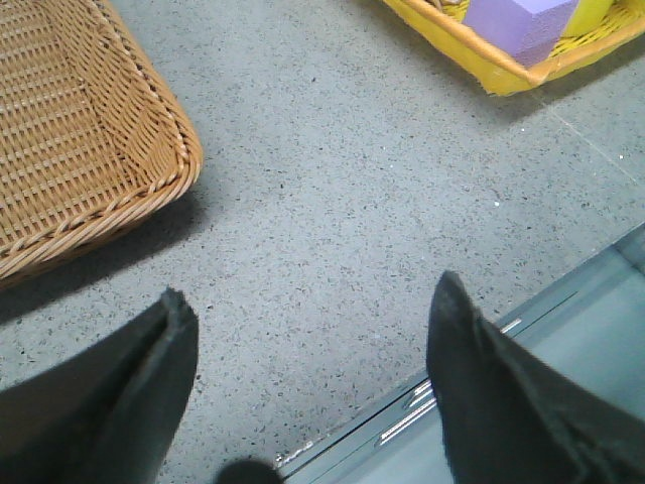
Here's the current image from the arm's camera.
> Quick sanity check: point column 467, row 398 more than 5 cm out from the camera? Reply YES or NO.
YES
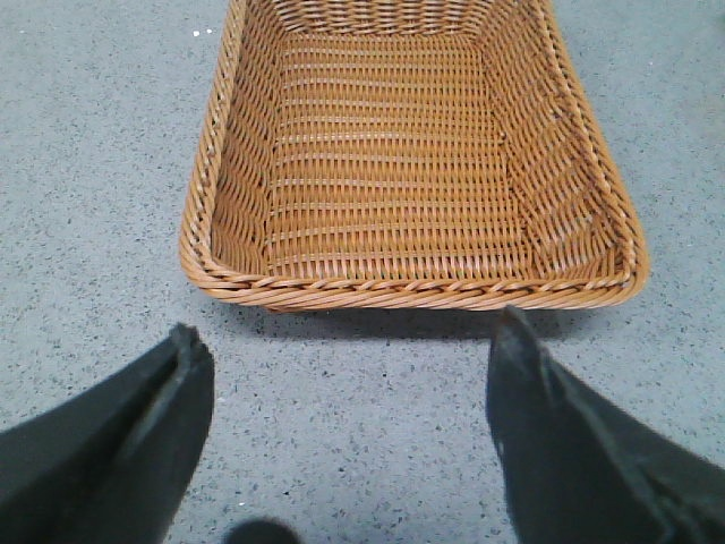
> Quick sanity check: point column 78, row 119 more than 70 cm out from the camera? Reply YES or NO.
NO
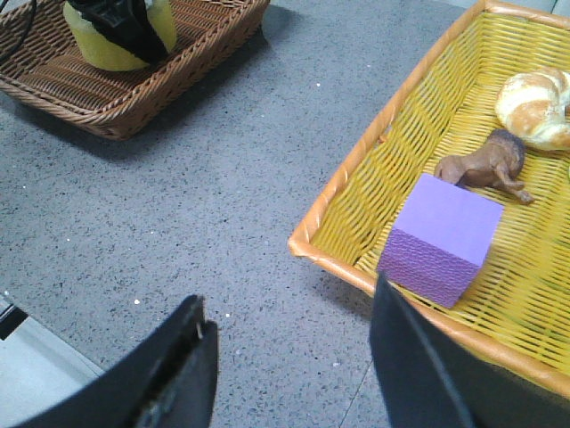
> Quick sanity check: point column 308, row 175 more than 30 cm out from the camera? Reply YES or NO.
YES
